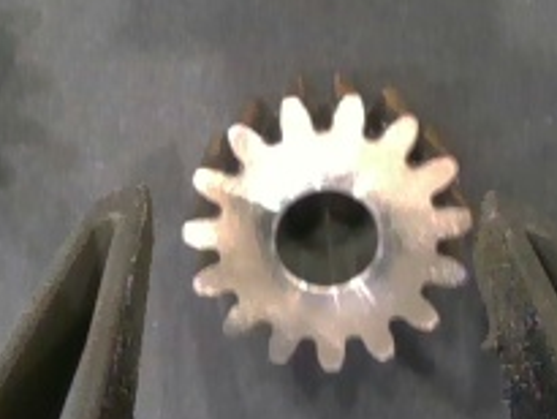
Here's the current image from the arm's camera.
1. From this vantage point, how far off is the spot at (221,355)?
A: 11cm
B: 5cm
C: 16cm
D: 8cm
C
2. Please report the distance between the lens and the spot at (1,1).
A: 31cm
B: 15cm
B
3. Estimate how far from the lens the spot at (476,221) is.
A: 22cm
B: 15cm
B
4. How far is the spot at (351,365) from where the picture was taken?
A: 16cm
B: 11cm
A
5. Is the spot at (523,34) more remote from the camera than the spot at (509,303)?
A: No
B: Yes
B
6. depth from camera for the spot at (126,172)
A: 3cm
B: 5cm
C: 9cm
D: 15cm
D
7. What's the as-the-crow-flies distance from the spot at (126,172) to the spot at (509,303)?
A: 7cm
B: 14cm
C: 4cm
A
